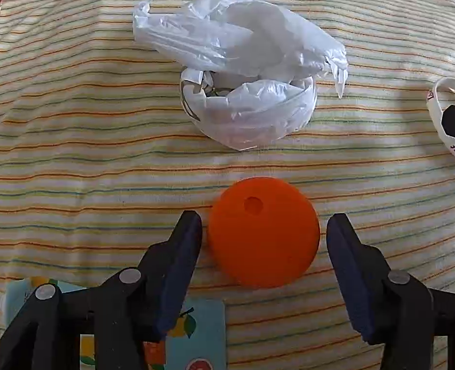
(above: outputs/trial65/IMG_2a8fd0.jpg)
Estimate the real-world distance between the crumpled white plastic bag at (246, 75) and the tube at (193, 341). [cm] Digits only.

11.5

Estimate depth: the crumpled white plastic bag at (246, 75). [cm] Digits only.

11.7

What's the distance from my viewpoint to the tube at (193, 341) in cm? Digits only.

11.5

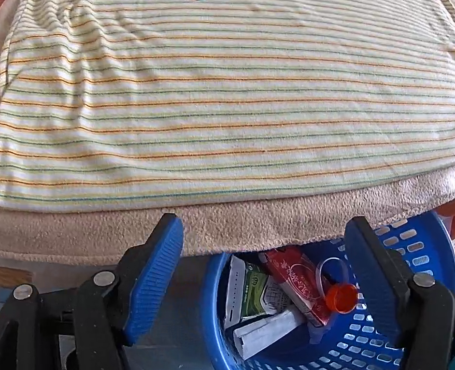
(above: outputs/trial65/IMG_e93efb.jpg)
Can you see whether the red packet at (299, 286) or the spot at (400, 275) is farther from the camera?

red packet at (299, 286)

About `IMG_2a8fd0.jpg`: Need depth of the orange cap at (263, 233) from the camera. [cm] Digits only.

11.2

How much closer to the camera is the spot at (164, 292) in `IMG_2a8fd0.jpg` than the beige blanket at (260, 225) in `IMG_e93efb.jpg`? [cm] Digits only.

9.2

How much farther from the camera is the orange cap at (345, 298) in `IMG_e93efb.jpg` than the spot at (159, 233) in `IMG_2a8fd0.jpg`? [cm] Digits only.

26.8

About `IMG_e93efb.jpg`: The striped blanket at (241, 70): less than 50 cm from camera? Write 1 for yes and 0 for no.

1

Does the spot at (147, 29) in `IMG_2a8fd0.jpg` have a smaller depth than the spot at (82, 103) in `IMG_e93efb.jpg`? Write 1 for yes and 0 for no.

1

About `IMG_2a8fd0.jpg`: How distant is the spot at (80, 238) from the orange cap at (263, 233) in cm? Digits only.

8.5

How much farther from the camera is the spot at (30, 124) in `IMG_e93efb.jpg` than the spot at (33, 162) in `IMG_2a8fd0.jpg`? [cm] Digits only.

2.4

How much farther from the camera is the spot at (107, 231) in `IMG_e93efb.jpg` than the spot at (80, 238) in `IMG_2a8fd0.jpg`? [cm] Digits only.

3.0

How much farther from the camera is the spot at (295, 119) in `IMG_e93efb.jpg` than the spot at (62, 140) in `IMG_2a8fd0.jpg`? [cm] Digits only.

4.8

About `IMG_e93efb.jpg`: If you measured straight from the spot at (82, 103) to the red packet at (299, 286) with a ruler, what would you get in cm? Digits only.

35.5

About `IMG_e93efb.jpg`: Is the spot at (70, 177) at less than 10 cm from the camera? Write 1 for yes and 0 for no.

0

